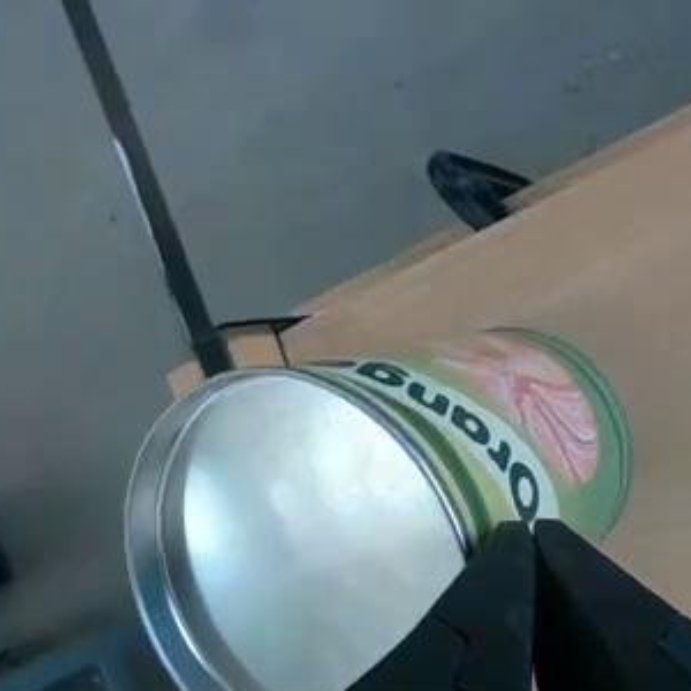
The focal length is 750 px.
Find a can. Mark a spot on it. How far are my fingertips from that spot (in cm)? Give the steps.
Where the fingertips would meet: at (524, 553), depth ≈ 11.0 cm
Can: at (328, 475), depth ≈ 12.9 cm
Ahead = object depth - fingertip depth = 12.9 - 11.0 = 1.9 cm
Right of the fingertips ≈ -3.2 cm
Down from the fingertips ≈ -1.0 cm
Distance = sqrt(ahead^2 + right^2 + down^2) = sqrt(1.9^2 + (-3.2)^2 + (-1.0)^2) = 3.9 cm
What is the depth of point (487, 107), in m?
1.18
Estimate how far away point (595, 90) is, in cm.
110.1
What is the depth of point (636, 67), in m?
1.07
